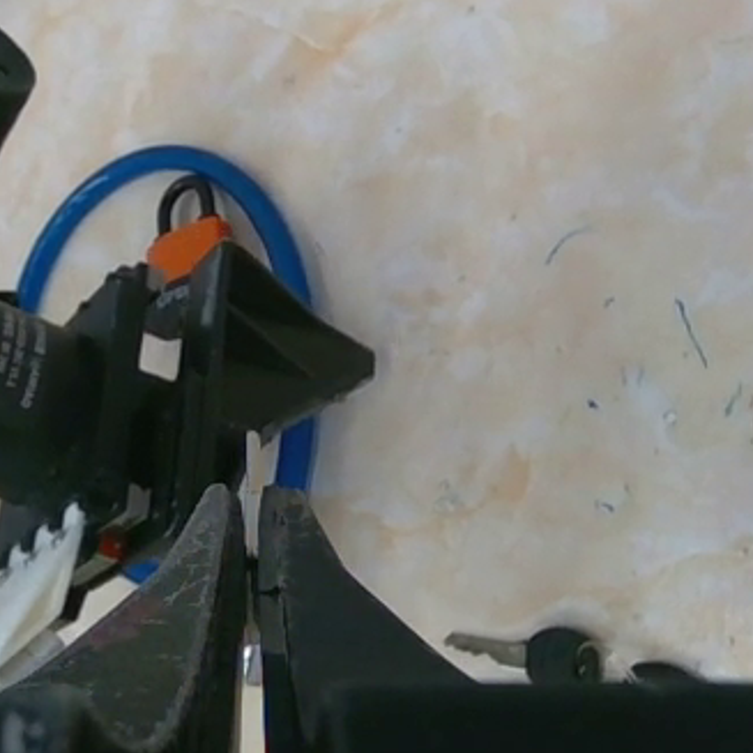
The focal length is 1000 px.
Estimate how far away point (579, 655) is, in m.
0.316
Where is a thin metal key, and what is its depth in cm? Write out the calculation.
Location: (563, 659)
Edges: (477, 655), (602, 655)
Size in the image = 602 - 477 = 125 px
Physical size ≈ 4.1 cm
Depth = focal length * physical size / size in the image = 1000 * 4.1 / 125 = 32.8 cm
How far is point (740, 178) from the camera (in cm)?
32.0
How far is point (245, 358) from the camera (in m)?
0.318
